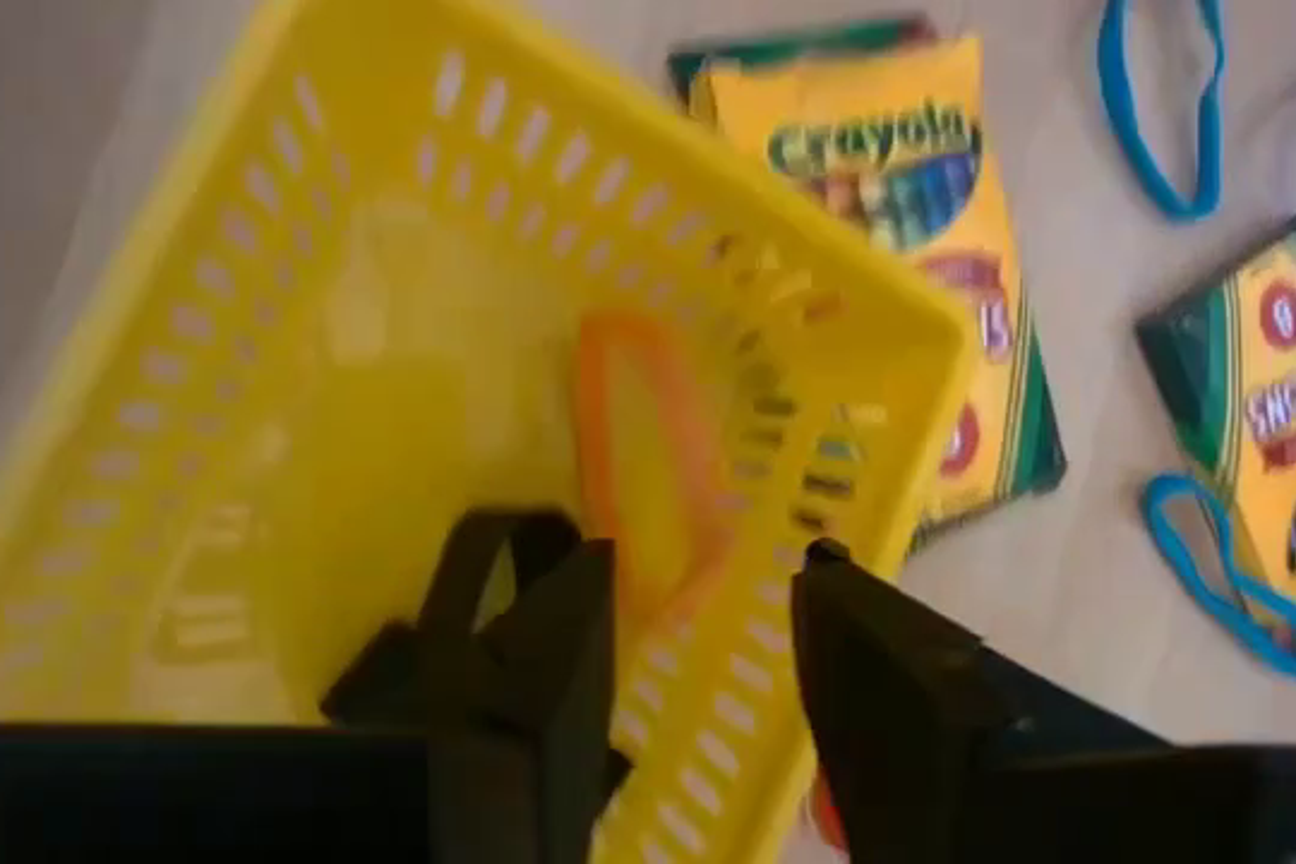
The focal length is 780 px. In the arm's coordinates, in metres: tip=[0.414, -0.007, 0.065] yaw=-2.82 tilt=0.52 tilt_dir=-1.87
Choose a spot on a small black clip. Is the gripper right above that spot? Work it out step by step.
Small black clip: at (481, 577)
Going straight down, the gripper lands at: (595, 547)
Error right in the picture ≈ -0.024 m
Error up in the picture ≈ -0.003 m
Picture right, in the arm's axes = (cos(yaw), sin(yaw)) = (cos(-2.82), sin(-2.82)) = (-0.949, -0.316)
Picture up, in the arm's axes = (-sin(yaw), cos(yaw)) = (0.316, -0.949)
Move = error right × picture right + error up × picture up = -0.024 × (-0.949, -0.316) + (-0.003) × (0.316, -0.949) = (0.022, 0.010) m
Target = tip + move = (0.414, -0.007) + (0.022, 0.010) = (0.436, 0.003) m
Distance to move = √(0.022² + 0.010²) = 0.024 m
Lined up (within 0.02 m)? 0.024 ≥ 0.02, so no
